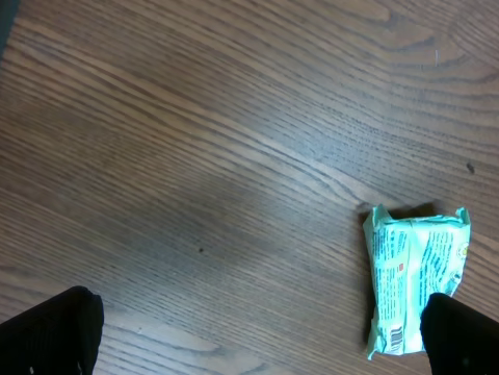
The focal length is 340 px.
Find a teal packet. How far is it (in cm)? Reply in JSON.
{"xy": [418, 245], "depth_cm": 23.8}
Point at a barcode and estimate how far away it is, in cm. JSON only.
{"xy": [397, 332], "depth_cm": 25.1}
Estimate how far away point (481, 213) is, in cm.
27.2
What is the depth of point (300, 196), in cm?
25.6
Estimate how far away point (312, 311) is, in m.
0.27
